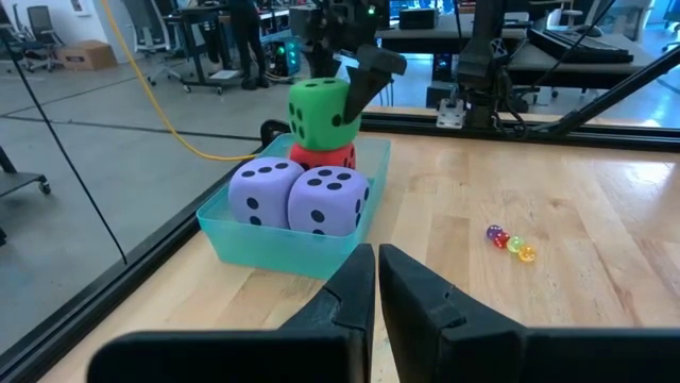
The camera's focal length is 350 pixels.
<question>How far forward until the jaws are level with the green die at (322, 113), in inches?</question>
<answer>13.8 in</answer>
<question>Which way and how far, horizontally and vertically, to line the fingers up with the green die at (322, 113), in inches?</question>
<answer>left 1.5 in, up 0.1 in</answer>
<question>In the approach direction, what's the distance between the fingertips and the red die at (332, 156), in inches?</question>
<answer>14.2 in</answer>
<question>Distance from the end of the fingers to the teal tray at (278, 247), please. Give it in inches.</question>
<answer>10.4 in</answer>
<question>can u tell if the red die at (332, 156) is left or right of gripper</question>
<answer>left</answer>
